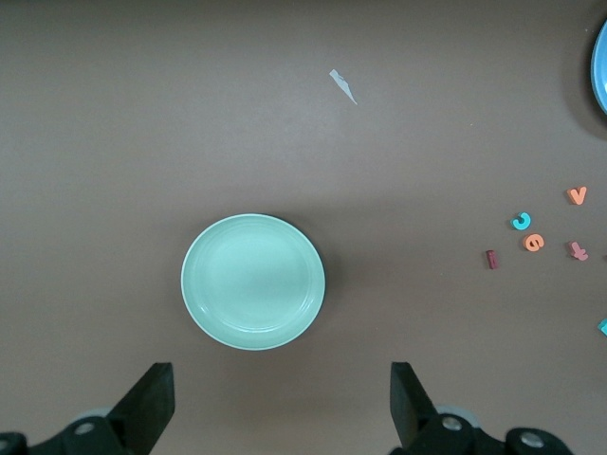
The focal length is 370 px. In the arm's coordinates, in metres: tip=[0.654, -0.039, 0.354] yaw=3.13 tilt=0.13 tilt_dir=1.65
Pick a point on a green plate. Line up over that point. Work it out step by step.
Green plate: pixel (252, 281)
Spot straight below the gripper: (295, 221)
Error right in the picture ≈ -0.064 m
Error up in the picture ≈ -0.084 m
Picture right, in the arm's axes = (cos(yaw), sin(yaw)) = (cos(3.13), sin(3.13)) = (-1.000, 0.012)
Picture up, in the arm's axes = (-sin(yaw), cos(yaw)) = (-0.012, -1.000)
Move = error right · picture right + error up · picture up = -0.064 · (-1.000, 0.012) + (-0.084) · (-0.012, -1.000) = (0.065, 0.083) m
Goal = tip + move = (0.654, -0.039) + (0.065, 0.083) = (0.719, 0.044) m
Length of the move = √(0.065² + 0.083²) = 0.105 m
Lined up before moving (within 0.02 m)? 0.105 ≥ 0.02, so no
